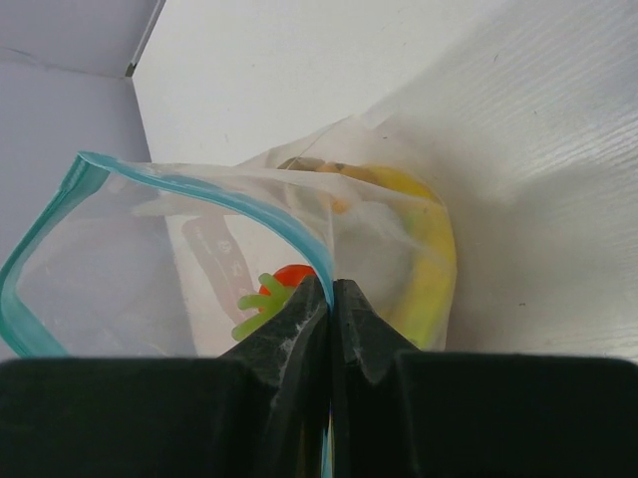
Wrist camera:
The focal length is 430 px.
The depth of the spot at pixel (x=373, y=94) is 14.3 in.
The spot at pixel (x=537, y=338) and the spot at pixel (x=79, y=317) sit about 13.2 in from each other.
Of the spot at pixel (x=28, y=137) and the spot at pixel (x=79, y=317), the more remote from the camera is the spot at pixel (x=28, y=137).
The z-distance from the camera to the spot at pixel (x=49, y=30) is 27.5 in.
The spot at pixel (x=537, y=338) has a depth from the camera of 10.9 in.
Looking at the spot at pixel (x=40, y=141) and the spot at pixel (x=262, y=144), what sits nearer the lens is the spot at pixel (x=262, y=144).
The direct distance between the spot at pixel (x=40, y=141) and the spot at pixel (x=49, y=30) works out to 7.0 in.
